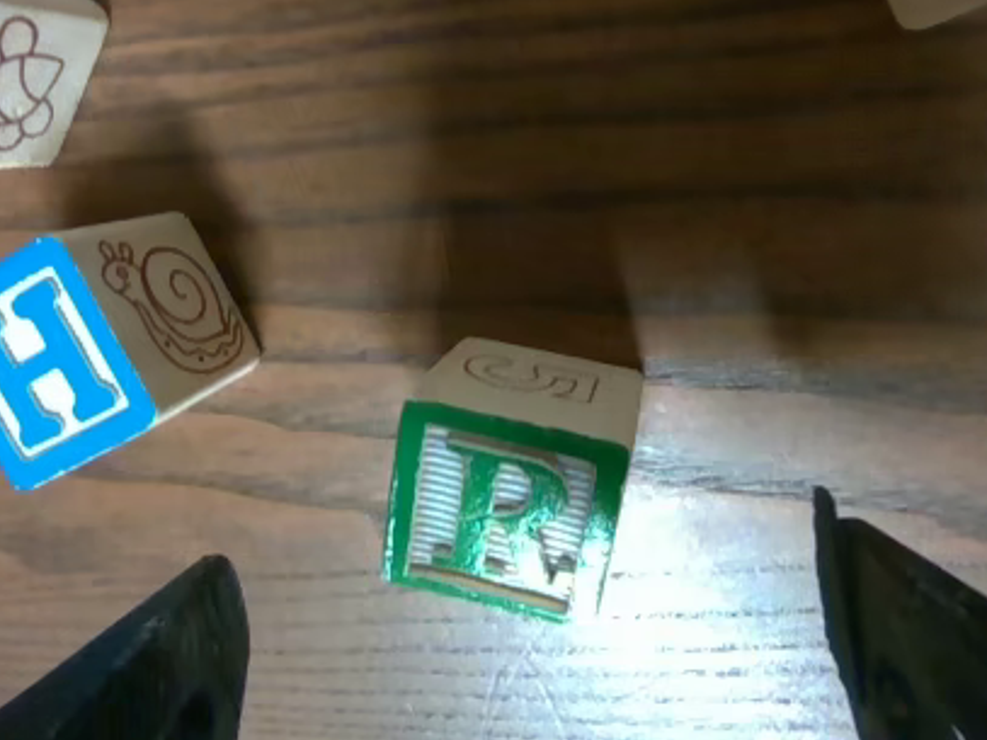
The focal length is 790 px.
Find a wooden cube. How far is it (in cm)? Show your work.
Location: (90, 336)
Endpoints: (34, 240), (143, 430)
Apparent size = sqrt((143 - 34)^2 + (430 - 240)^2) = 219 px
Real size ≈ 3.0 cm
Distance = focal length * real size / apparent size = 790 * 3.0 / 219 = 10.8 cm
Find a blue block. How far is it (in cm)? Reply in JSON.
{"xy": [20, 338], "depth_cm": 11.1}
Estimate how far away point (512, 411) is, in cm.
10.2
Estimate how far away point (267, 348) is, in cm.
13.7
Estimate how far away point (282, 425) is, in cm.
14.0
